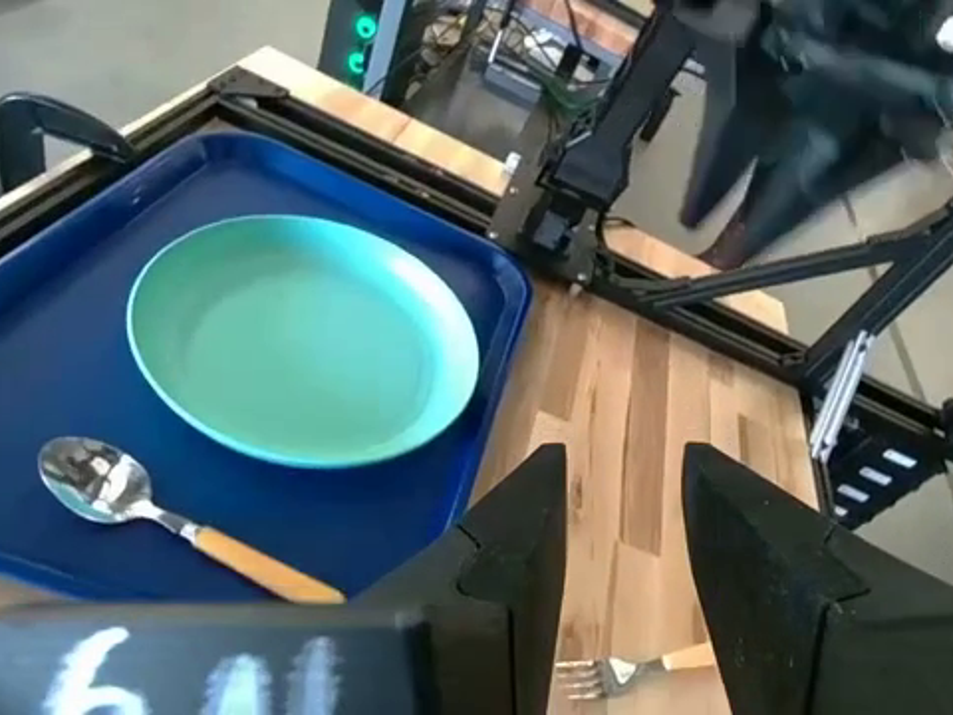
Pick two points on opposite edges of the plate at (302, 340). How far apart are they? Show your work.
Real size ≈ 24.8 cm
Edge pixels: (130, 342), (475, 342)
Size in the image = 475 - 130 = 345 px
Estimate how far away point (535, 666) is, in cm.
7.3
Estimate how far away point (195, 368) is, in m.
0.453
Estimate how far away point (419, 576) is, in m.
0.063
